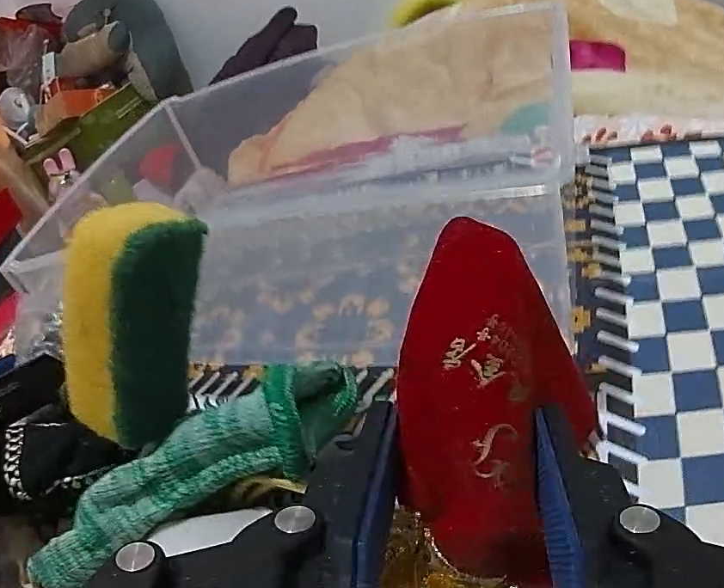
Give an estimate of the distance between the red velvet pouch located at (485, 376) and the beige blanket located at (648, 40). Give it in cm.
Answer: Approximately 69.4 centimetres
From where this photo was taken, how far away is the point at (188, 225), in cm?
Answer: Approximately 14.3 centimetres
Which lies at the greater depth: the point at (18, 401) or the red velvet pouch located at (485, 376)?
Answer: The point at (18, 401)
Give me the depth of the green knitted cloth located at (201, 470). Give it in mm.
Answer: Approximately 127 millimetres
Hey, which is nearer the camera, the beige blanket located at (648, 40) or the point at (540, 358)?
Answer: The point at (540, 358)
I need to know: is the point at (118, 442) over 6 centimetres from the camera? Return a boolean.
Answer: True
